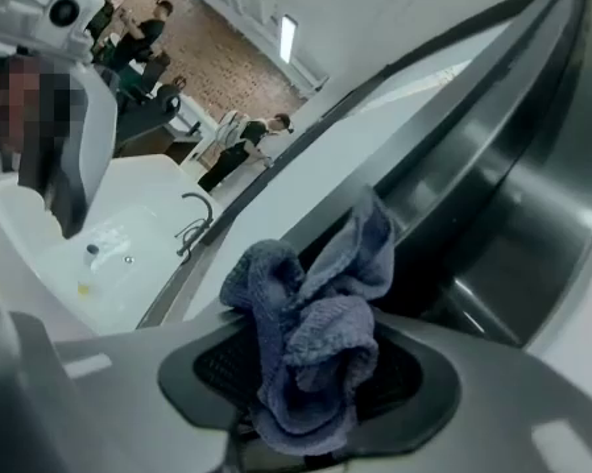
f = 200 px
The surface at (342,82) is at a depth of 2.405 m.
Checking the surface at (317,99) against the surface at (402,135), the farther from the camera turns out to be the surface at (317,99).
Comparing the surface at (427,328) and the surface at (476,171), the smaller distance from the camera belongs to the surface at (427,328).
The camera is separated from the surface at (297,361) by 0.078 m.
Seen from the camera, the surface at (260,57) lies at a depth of 2.974 m.
